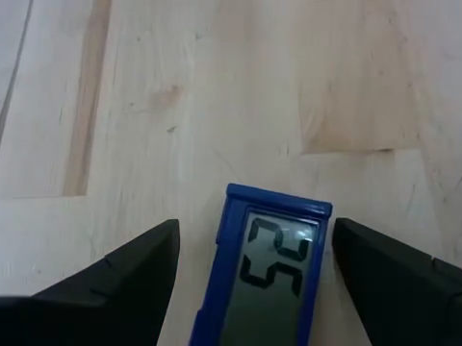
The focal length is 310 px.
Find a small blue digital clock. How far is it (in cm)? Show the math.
Location: (267, 269)
Endpoints: (213, 264), (317, 286)
Apparent size = sqrt((317 - 213)^2 + (286 - 264)^2) = 106 px
Real size: about 3.0 cm
Distance from the camera = focal length * real size / apparent size = 310 * 3.0 / 106 = 8.8 cm
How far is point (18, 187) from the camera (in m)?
0.126
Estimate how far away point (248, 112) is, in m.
0.125
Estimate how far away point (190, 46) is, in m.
0.138
